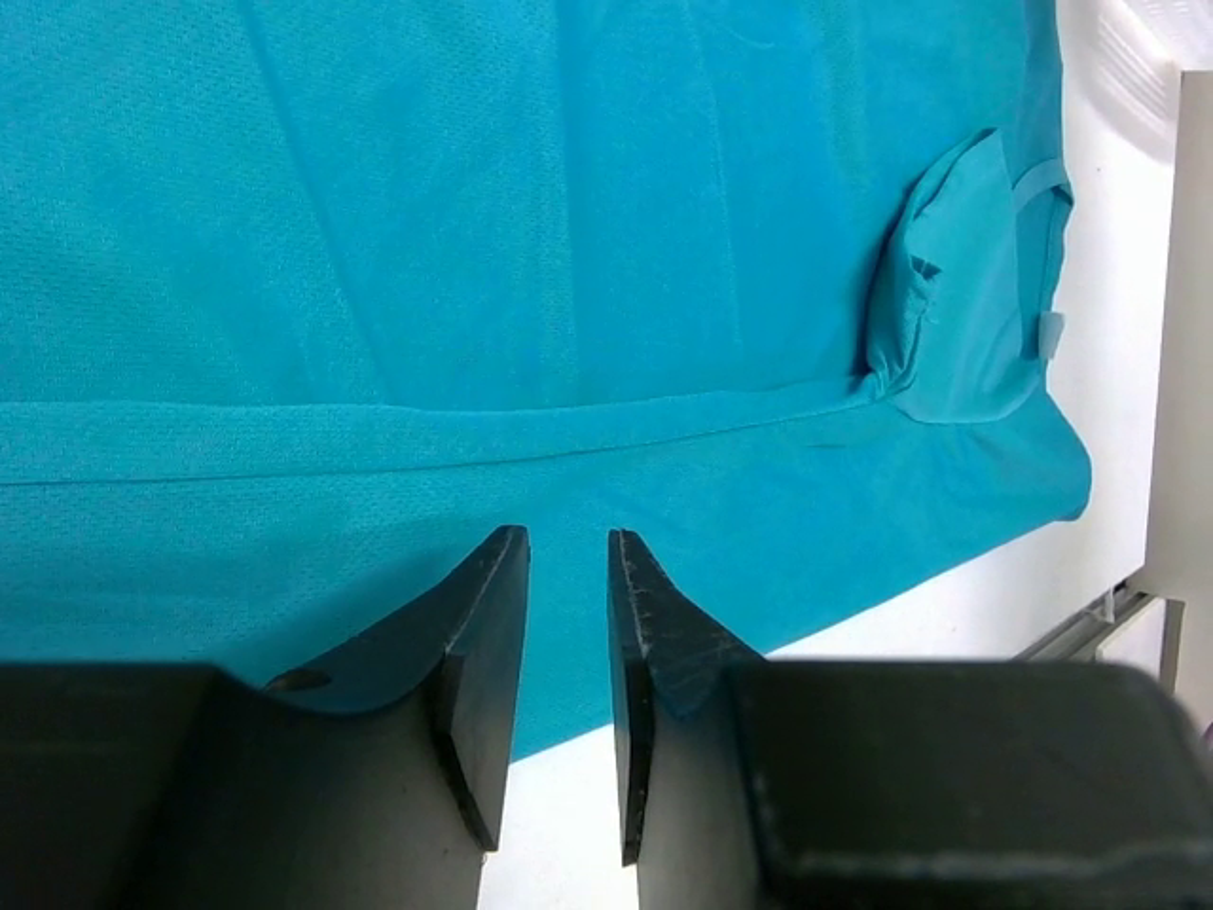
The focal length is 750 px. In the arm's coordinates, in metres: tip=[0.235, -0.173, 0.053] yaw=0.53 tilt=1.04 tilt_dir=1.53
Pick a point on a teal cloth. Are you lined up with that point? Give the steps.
Teal cloth: at (376, 283)
Spot straight below the gripper: (471, 525)
Error right in the image ≈ -0.021 m
Error up in the image ≈ 0.054 m
Image right, in the arm's axes = (cos(yaw), sin(yaw)) = (cos(0.53), sin(0.53)) = (0.863, 0.506)
Image up, in the arm's axes = (-sin(yaw), cos(yaw)) = (-0.506, 0.863)
Move = error right × image right + error up × image up = -0.021 × (0.863, 0.506) + 0.054 × (-0.506, 0.863) = (-0.045, 0.036) m
Goal = tip + move = (0.235, -0.173) + (-0.045, 0.036) = (0.190, -0.137) m
Length of the move = √((-0.045)² + 0.036²) = 0.058 m
Lined up (within 0.02 m)? 0.058 ≥ 0.02, so no
